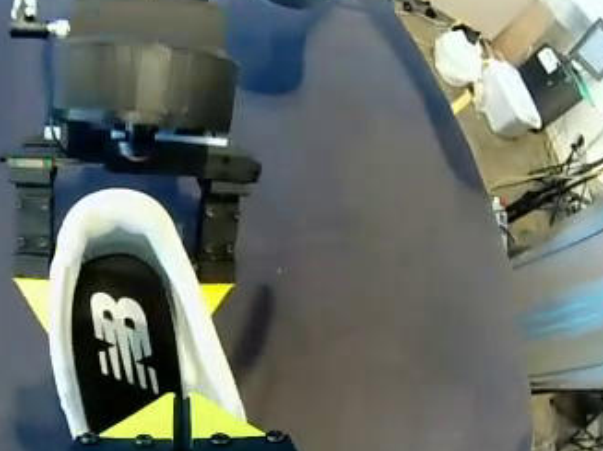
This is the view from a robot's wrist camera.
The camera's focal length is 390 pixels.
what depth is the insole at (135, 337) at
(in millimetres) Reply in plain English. 190 mm.
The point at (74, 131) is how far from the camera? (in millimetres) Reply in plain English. Roughly 164 mm from the viewpoint.
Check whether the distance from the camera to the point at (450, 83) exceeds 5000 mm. No.
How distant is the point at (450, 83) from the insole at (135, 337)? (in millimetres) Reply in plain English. roughly 2279 mm
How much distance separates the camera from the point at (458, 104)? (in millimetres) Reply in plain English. Roughly 1991 mm.
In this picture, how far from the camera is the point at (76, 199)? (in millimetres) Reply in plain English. Estimated at 236 mm.
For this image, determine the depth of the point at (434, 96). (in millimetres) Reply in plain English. That's 475 mm.
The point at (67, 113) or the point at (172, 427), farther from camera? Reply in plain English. Probably the point at (67, 113).
